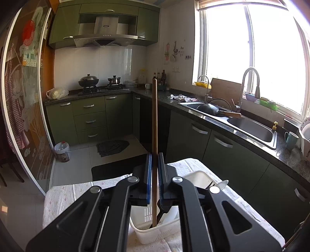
the sink at 250,127 z-depth	0.7 m.
the sink at 250,127 to the brown chopstick at 154,124 straight line	1.0 m.
farther item, the brown chopstick at 154,124 vs the spot at pixel 102,117	The spot at pixel 102,117.
the spot at pixel 171,149 depth (from camera)	1.1 m.
